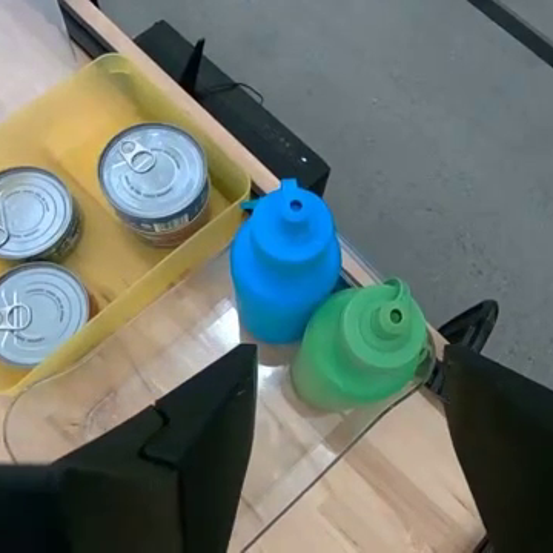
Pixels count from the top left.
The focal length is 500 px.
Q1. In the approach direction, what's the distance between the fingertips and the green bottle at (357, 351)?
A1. About 14.1 cm

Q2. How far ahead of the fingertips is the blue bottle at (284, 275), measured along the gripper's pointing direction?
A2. About 18.8 cm

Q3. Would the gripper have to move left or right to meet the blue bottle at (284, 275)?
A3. Left

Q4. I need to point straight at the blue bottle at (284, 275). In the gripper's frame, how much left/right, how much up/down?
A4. 2.2 cm left; 4.9 cm down

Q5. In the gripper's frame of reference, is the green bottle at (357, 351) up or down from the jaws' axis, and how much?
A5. 7.4 cm down

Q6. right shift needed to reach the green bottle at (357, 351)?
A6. Yes

